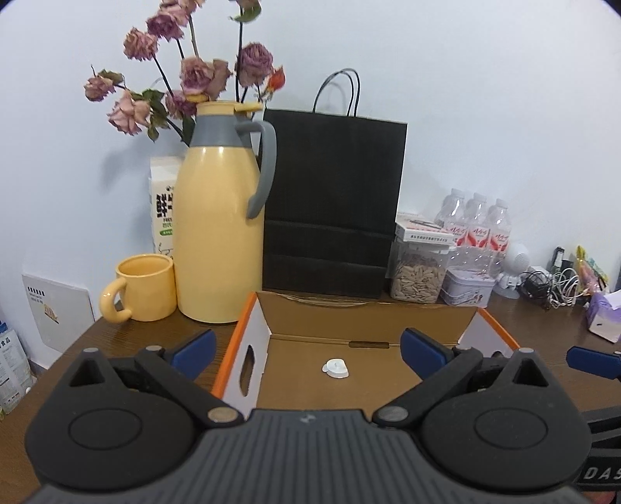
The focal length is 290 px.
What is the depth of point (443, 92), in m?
0.504
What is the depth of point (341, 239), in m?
0.508
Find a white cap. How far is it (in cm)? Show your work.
Position in the image: (335, 368)
Opposite edges: (322, 368), (347, 368)
Span in pixels = 347 − 322 = 25 px
Real span ≈ 3.0 cm
Depth = focal length × real span / span in pixels = 290 × 3.0 / 25 = 34.8 cm
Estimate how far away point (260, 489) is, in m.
0.038
